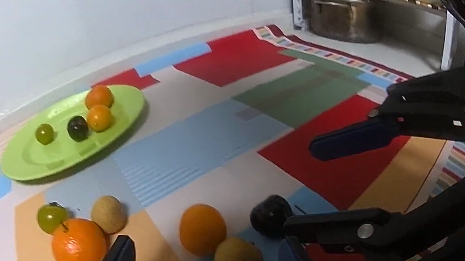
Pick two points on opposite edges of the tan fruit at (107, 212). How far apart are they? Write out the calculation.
Actual size: about 2.9 cm
Edges: (95, 201), (124, 227)
Size in pixels = sqrt((124 - 95)^2 + (227 - 201)^2) = 39 px
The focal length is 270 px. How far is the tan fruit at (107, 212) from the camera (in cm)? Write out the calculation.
Depth = focal length * actual size / size in pixels = 270 * 2.9 / 39 = 20.1 cm
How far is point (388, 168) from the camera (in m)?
0.201
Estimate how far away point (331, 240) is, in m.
0.106
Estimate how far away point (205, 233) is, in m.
0.158
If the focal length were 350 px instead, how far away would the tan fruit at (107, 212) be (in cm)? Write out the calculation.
Depth = focal length * actual size / size in pixels = 350 * 2.9 / 39 = 26.0 cm
